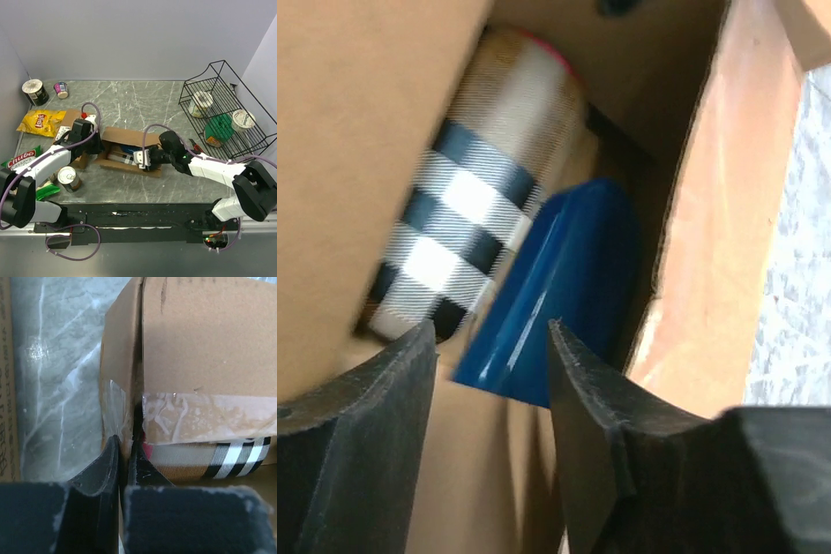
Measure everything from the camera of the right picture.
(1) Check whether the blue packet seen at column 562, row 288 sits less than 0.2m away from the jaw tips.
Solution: yes
